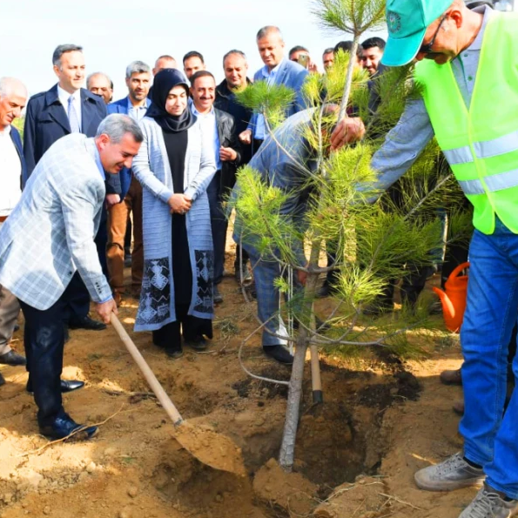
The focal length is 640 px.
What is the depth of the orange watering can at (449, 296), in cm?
264.6
